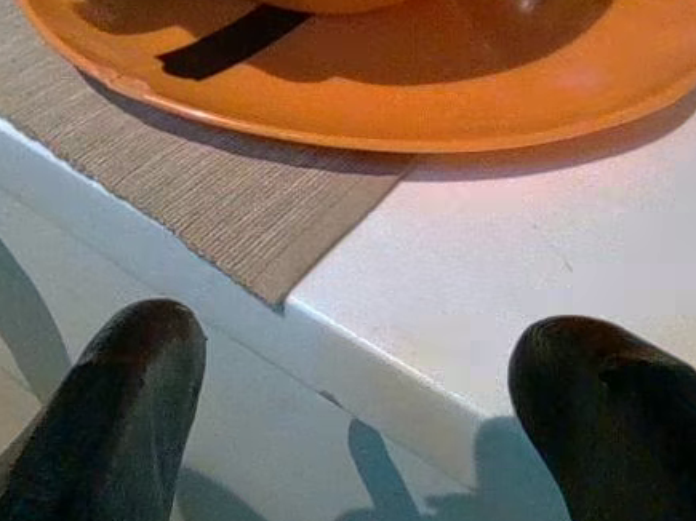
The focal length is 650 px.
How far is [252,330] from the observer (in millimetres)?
176

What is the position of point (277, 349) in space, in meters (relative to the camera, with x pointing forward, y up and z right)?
(0.175, -0.024, -0.019)

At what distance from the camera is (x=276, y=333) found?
0.558ft

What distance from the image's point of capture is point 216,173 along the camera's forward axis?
17.9 cm

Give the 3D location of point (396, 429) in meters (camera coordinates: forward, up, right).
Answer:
(0.168, -0.044, 0.012)

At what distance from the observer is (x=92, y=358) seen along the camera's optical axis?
7.7cm

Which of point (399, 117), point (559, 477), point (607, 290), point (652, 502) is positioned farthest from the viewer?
point (399, 117)

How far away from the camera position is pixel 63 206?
0.645 feet

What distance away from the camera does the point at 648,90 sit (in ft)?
0.640

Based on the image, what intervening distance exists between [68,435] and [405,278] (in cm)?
11.0

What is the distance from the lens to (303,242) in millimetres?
168

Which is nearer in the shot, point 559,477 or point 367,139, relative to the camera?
point 559,477

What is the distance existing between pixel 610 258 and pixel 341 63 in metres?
0.100

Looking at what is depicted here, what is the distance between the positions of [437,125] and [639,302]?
0.233 feet

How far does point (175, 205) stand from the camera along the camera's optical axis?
0.172 m

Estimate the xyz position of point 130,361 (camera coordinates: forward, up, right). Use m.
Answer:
(0.077, -0.012, -0.026)

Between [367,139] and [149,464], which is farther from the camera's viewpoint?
[367,139]

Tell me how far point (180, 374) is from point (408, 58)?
15.1cm

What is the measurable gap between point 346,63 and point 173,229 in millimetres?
81

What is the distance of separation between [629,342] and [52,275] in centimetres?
25.0

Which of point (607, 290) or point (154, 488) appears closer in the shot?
point (154, 488)

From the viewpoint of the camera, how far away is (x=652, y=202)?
7.39 inches

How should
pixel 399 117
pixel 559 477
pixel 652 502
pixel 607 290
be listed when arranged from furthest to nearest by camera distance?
pixel 399 117
pixel 607 290
pixel 559 477
pixel 652 502
